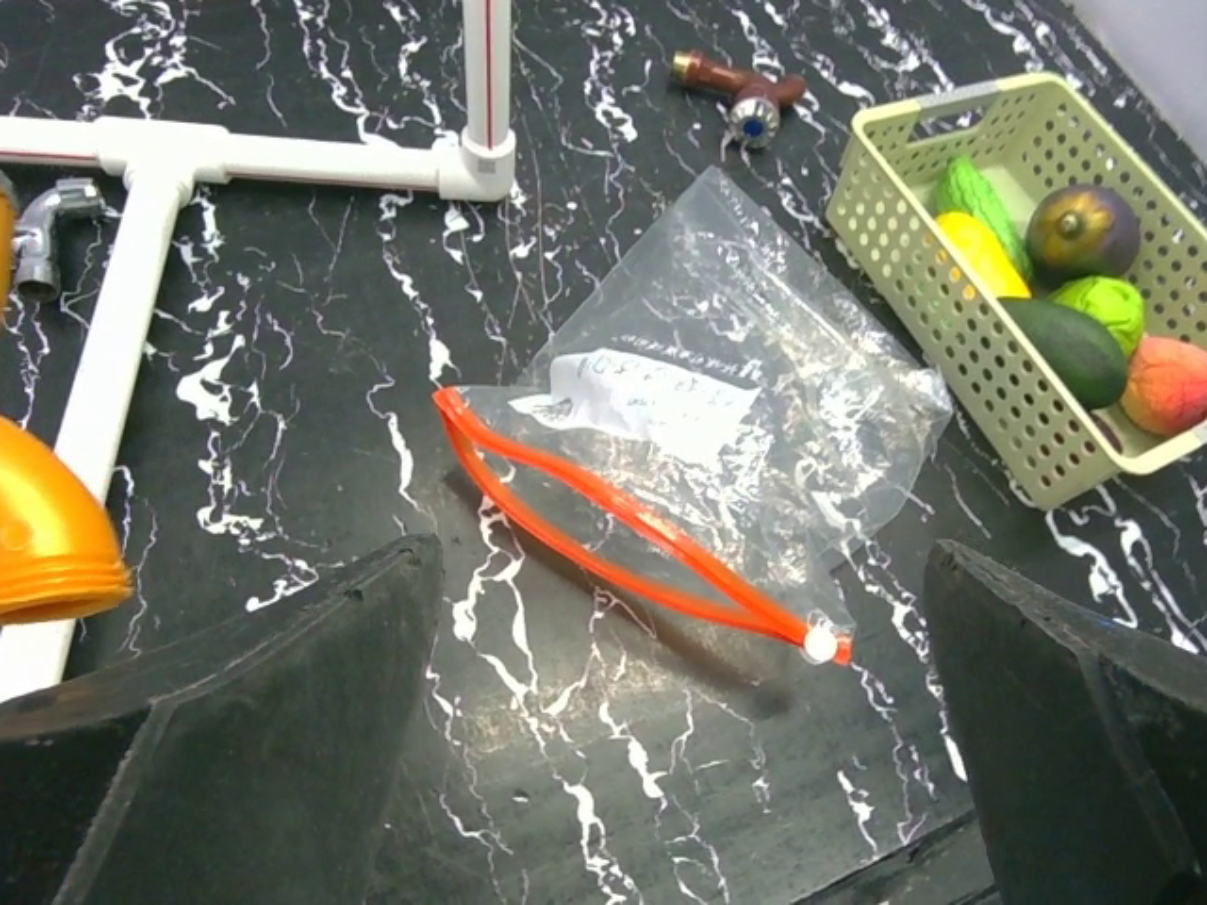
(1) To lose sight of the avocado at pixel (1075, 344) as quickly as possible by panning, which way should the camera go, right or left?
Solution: left
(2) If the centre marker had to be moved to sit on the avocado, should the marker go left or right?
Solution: right
